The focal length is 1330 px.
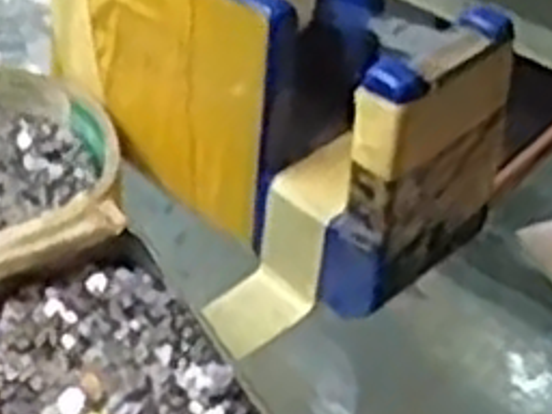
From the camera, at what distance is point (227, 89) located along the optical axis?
0.347 m

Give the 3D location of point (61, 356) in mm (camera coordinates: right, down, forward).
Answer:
(-53, 37, 328)

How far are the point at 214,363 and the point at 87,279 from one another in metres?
0.048

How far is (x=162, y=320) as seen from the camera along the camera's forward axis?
1.118 feet

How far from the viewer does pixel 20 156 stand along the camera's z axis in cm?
38.9

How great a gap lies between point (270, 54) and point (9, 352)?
0.099 meters

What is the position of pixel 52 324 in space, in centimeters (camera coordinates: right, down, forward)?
(-5.7, 3.0, 33.8)

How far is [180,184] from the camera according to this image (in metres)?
0.380

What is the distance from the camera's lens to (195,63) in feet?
1.155

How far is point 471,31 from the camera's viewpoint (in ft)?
1.065

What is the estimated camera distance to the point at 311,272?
0.359 m

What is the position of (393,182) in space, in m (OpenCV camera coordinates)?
(0.028, -0.006, 0.320)

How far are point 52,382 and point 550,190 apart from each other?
1.349ft

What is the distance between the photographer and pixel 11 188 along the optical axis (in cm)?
37.7

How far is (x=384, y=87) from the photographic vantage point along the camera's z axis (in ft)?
1.006

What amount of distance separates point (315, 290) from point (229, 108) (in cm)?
5.4

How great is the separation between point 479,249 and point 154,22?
1.031 feet

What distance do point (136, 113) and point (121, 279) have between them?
0.053 m
